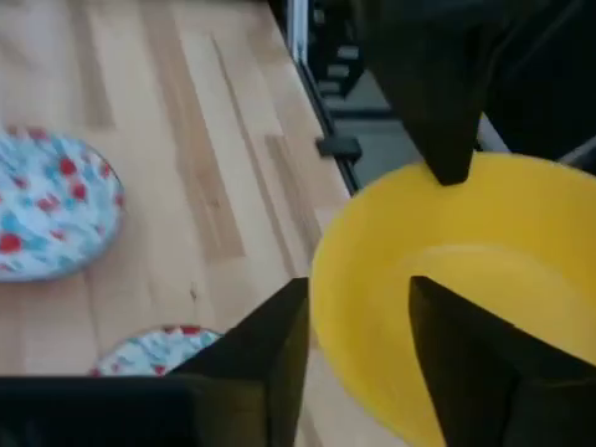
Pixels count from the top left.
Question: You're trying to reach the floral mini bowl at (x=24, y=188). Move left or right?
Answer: left

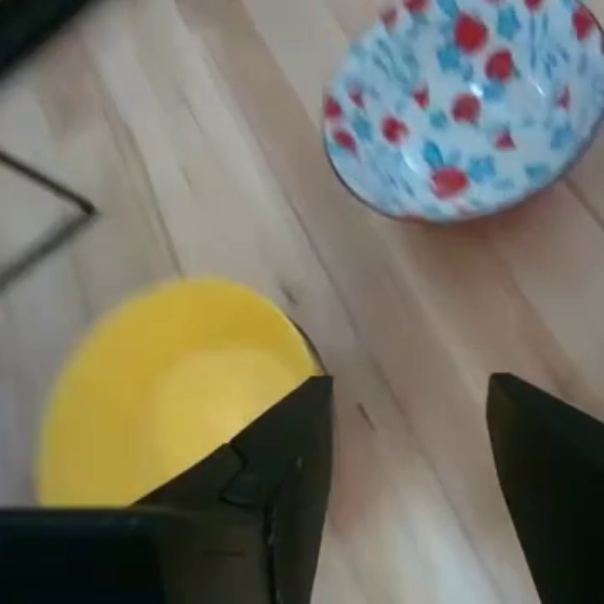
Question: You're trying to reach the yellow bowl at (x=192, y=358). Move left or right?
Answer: left

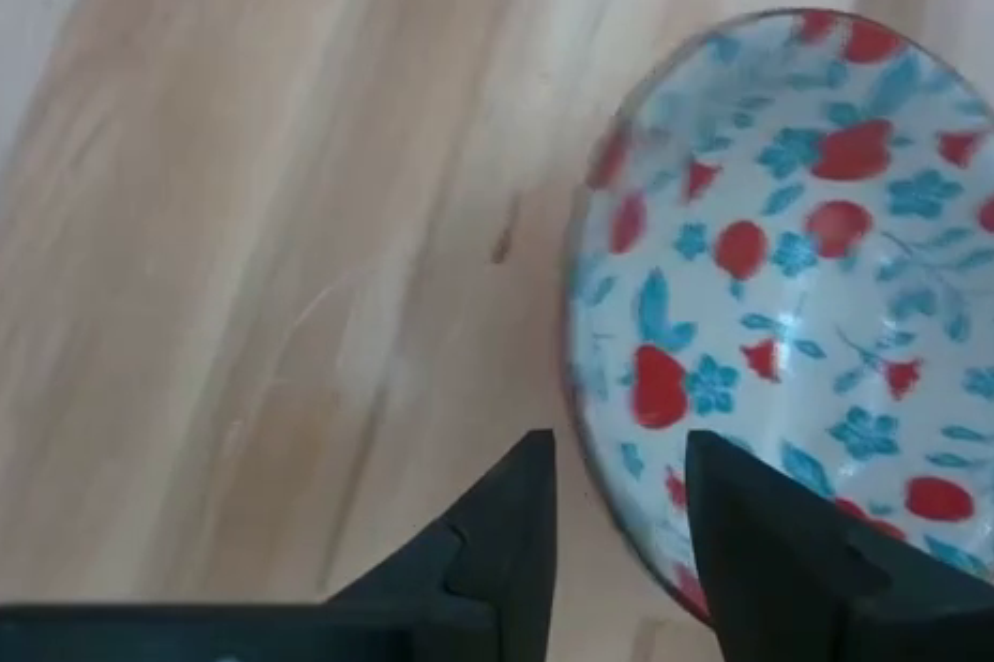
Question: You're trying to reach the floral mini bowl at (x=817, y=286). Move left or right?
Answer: right

